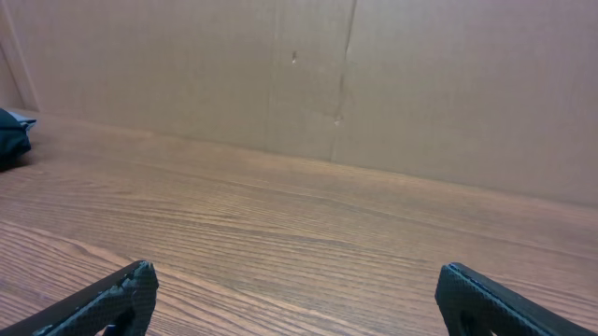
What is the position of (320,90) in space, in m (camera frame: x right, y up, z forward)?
(0.049, 0.153, 0.603)

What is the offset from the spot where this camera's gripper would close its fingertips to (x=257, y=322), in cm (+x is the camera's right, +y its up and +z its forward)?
(-3.7, -11.5, 19.5)

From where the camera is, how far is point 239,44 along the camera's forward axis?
609mm

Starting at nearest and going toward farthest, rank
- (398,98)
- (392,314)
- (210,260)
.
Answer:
(392,314) < (210,260) < (398,98)

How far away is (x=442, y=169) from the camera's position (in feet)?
1.957

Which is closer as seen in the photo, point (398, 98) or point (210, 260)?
point (210, 260)

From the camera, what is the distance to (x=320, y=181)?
56.5cm

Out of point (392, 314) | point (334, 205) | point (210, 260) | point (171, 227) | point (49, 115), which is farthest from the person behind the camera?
point (49, 115)

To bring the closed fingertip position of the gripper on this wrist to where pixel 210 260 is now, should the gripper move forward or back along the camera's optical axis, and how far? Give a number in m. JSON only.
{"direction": "forward", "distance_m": 0.265}

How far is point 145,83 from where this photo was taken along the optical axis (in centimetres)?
70.1

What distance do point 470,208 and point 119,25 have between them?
79.8 cm

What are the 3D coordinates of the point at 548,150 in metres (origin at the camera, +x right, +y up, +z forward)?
(0.448, 0.028, 0.533)

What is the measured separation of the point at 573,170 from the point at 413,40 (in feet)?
1.203

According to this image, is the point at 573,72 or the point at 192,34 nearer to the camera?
the point at 573,72

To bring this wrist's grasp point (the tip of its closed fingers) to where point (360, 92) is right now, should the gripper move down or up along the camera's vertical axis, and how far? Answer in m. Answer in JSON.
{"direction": "up", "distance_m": 0.177}

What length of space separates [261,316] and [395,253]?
194 millimetres

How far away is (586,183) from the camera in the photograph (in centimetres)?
53.5

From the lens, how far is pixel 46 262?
34.0 cm

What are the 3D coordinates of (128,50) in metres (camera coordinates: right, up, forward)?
(-0.379, 0.262, 0.679)

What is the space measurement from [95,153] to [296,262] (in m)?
0.501

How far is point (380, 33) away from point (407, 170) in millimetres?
269

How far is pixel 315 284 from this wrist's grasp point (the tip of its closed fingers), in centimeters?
26.3

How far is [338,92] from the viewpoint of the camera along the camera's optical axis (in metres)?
0.595

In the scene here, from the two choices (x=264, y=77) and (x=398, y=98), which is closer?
(x=398, y=98)

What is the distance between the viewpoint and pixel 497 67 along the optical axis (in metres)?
0.507

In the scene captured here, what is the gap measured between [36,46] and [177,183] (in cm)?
58.8

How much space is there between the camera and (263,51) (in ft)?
1.977
